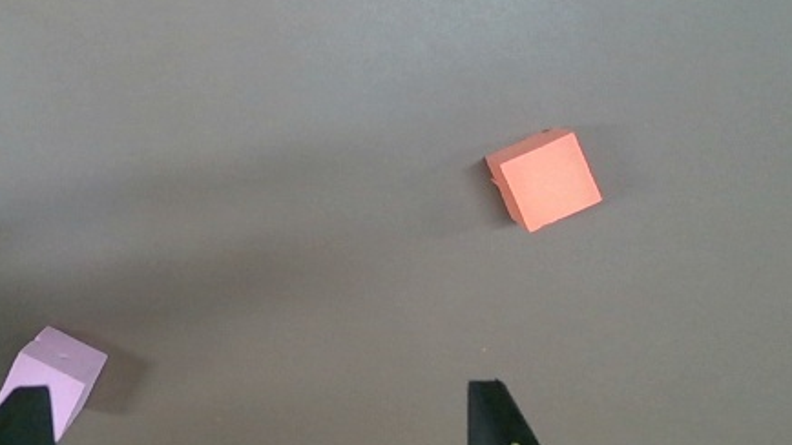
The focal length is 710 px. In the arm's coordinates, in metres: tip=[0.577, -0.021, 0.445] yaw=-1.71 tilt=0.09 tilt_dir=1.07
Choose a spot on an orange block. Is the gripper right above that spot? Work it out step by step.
Orange block: at (542, 174)
Where the gripper would land: (334, 160)
Gap right in the image ≈ 0.162 m
Gap up in the image ≈ -0.006 m
Image right, in the arm's axes = (cos(yaw), sin(yaw)) = (cos(-1.71), sin(-1.71)) = (-0.139, -0.990)
Image up, in the arm's axes = (-sin(yaw), cos(yaw)) = (0.990, -0.139)
Move = gap right * image right + gap up * image up = 0.162 * (-0.139, -0.990) + (-0.006) * (0.990, -0.139) = (-0.028, -0.160) m
Target = tip + move = (0.577, -0.021) + (-0.028, -0.160) = (0.549, -0.181) m
Length of the move = sqrt((-0.028)^2 + (-0.160)^2) = 0.162 m
Lined up (within 0.02 m)? 0.162 >= 0.02, so no
